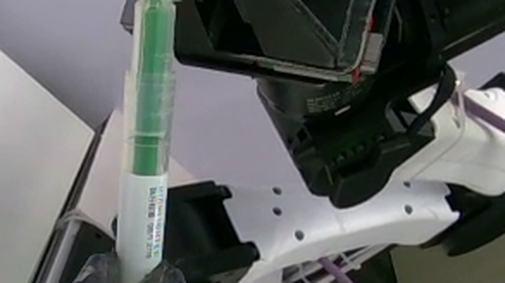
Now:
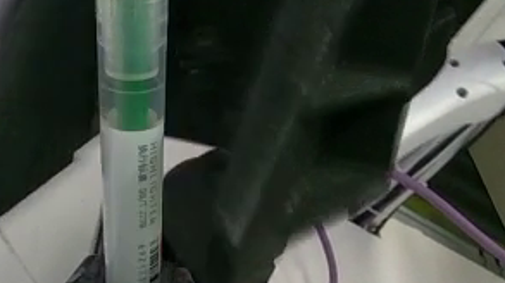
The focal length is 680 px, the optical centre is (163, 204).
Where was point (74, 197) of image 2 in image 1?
[33, 204]
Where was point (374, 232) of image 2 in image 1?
out of view
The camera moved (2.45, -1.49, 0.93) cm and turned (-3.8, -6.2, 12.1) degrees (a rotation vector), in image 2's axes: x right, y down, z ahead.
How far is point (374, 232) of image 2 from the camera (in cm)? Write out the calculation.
In image 1: out of view, so can't triangulate
Estimated depth ~ 77.7 cm
